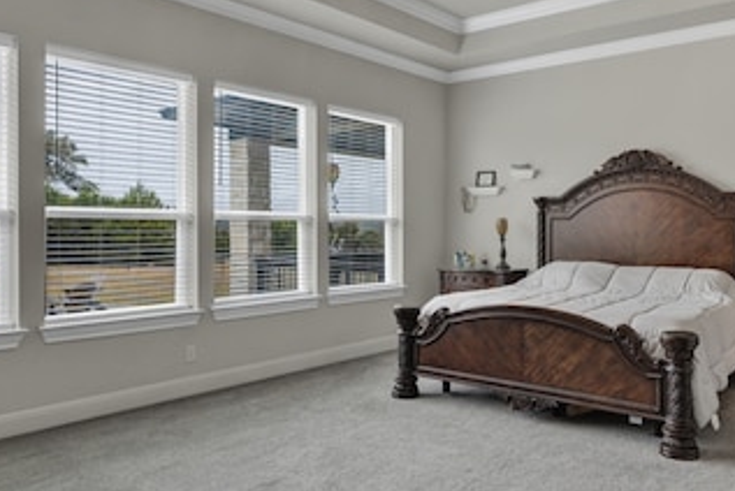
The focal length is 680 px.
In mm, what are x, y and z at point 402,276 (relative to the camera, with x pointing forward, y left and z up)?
(6705, -364, -295)

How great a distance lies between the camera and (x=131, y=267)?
4753mm

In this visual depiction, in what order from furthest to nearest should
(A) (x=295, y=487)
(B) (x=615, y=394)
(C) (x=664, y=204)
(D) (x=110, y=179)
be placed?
1. (C) (x=664, y=204)
2. (D) (x=110, y=179)
3. (B) (x=615, y=394)
4. (A) (x=295, y=487)

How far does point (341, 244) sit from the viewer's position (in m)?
6.22

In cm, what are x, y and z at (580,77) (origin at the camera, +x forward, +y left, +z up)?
(606, -198, 156)

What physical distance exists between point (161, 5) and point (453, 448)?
346cm

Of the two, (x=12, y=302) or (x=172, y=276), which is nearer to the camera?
(x=12, y=302)

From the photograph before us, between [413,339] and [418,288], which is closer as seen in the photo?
[413,339]

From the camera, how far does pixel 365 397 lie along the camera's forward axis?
480 cm

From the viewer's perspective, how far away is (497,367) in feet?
14.4

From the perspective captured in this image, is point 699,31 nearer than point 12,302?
No

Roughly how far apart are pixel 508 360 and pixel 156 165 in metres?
2.71

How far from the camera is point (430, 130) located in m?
6.96

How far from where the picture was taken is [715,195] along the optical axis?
520cm

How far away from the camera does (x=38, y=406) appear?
14.1 ft

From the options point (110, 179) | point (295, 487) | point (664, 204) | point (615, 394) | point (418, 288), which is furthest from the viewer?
point (418, 288)

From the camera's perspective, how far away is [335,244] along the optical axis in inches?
242

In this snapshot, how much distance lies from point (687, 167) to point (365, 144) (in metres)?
2.87

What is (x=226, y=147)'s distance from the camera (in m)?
5.27

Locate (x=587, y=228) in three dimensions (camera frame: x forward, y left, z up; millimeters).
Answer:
(5945, -1986, 159)

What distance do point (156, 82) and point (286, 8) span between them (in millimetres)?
1096

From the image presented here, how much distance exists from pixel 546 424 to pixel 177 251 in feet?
9.08

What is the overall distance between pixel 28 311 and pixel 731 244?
491 centimetres
